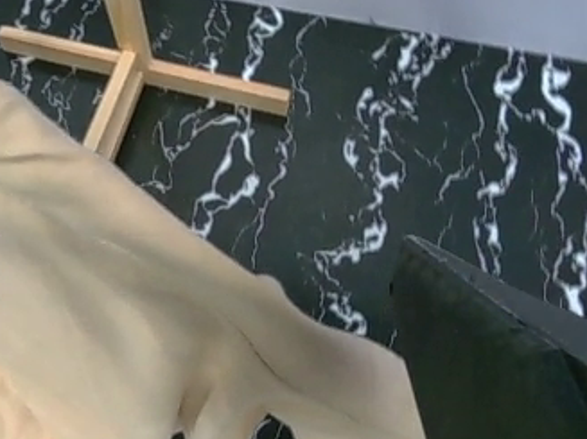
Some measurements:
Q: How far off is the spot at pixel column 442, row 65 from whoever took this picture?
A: approx. 63.6 centimetres
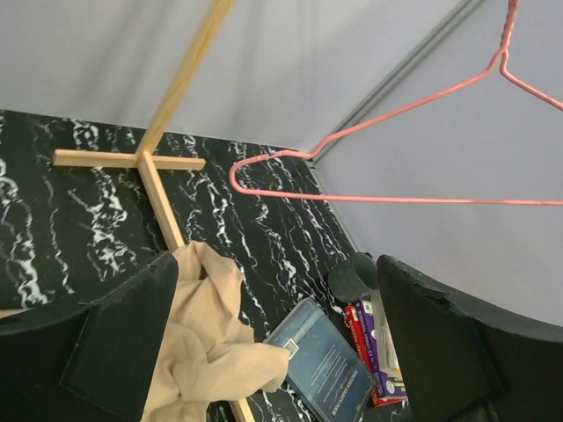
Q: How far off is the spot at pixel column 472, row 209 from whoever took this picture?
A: approx. 80.5 centimetres
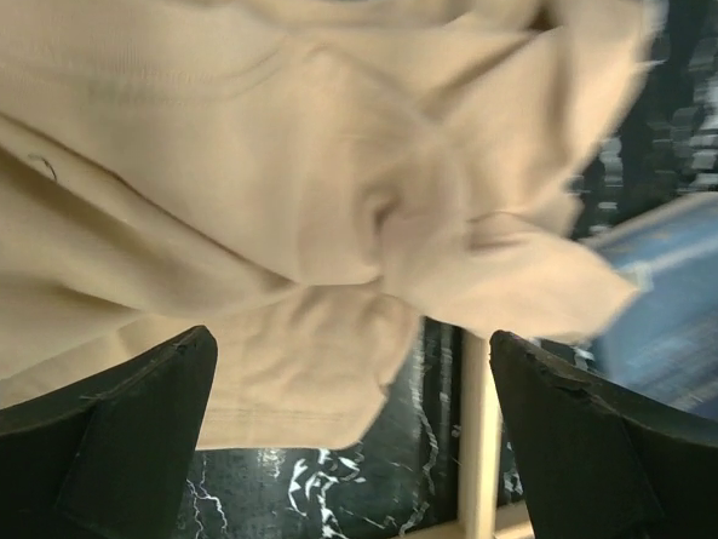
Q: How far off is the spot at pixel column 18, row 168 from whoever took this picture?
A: approx. 15.5 centimetres
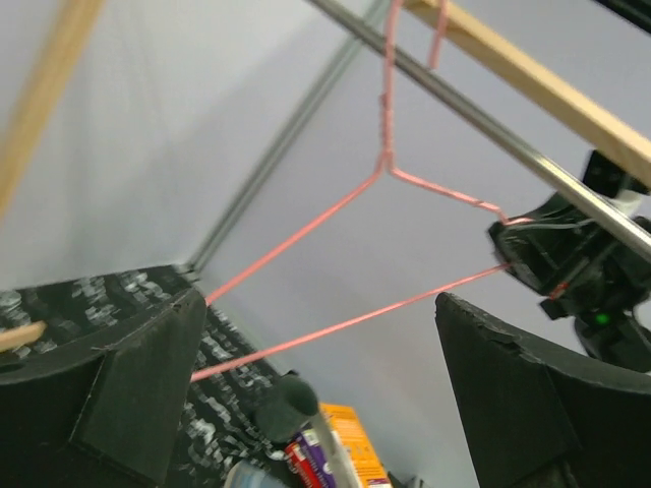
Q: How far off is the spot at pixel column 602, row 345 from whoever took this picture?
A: approx. 41.3 centimetres
